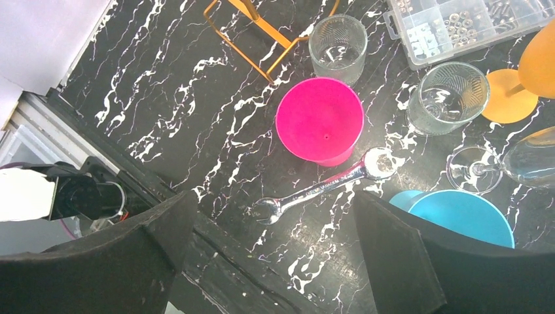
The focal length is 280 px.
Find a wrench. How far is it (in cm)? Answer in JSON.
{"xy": [374, 168], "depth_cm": 41.1}
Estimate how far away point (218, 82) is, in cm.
48.7
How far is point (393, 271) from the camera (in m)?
0.099
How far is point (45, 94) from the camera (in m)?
0.615
